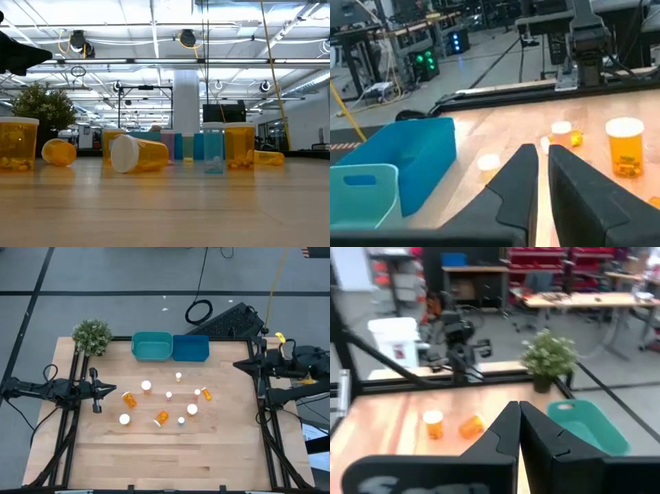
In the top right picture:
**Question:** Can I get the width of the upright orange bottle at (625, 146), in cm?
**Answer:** 3.9

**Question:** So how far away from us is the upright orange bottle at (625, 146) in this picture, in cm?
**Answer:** 41.2

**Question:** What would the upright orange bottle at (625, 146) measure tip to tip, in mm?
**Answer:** 75

